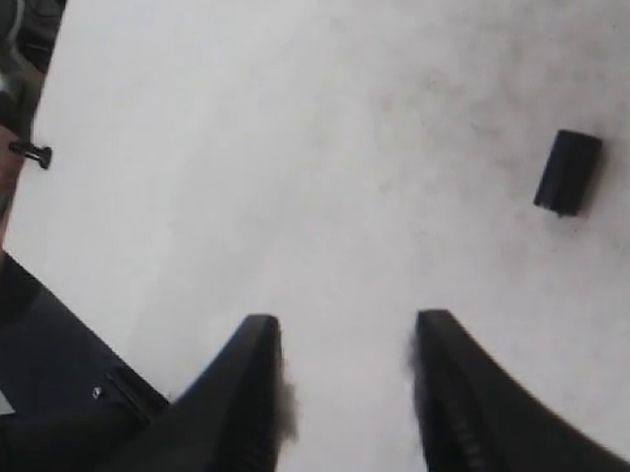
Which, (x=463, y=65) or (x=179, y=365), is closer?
(x=463, y=65)

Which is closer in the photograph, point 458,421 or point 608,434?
point 458,421

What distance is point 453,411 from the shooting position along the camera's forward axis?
0.092 meters

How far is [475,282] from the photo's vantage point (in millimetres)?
301

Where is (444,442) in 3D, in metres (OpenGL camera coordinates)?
(0.020, -0.031, -0.099)

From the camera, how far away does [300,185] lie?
1.283 feet

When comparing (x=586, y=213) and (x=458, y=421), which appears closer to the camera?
(x=458, y=421)

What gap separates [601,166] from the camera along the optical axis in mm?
263

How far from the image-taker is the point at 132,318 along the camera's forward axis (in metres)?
0.513

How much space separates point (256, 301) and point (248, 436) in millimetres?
320

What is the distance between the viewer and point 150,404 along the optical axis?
0.471m

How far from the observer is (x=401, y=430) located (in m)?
0.326

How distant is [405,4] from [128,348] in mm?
334

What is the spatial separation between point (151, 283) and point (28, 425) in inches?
4.82

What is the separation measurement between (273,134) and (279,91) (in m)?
0.029

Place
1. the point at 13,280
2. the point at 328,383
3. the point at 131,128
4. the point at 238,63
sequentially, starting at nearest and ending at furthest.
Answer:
the point at 328,383 → the point at 238,63 → the point at 131,128 → the point at 13,280

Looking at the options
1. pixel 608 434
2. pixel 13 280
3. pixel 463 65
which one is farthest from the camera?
pixel 13 280

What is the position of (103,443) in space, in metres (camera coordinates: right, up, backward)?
(-0.142, -0.139, -0.452)

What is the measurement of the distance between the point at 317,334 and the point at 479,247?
11.5cm

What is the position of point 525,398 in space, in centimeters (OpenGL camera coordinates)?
(2.8, -2.2, -8.7)

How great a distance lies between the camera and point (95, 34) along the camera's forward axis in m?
0.608

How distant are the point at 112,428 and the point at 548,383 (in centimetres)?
31.3

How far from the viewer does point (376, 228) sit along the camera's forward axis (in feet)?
1.136
